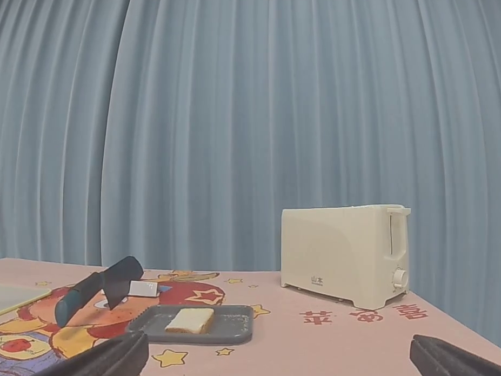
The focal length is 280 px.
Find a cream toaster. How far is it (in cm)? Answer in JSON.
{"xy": [348, 253], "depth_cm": 42.7}
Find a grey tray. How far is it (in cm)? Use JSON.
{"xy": [233, 320], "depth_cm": 36.4}
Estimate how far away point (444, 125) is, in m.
1.170
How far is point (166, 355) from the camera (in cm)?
26.7
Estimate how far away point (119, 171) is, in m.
1.217
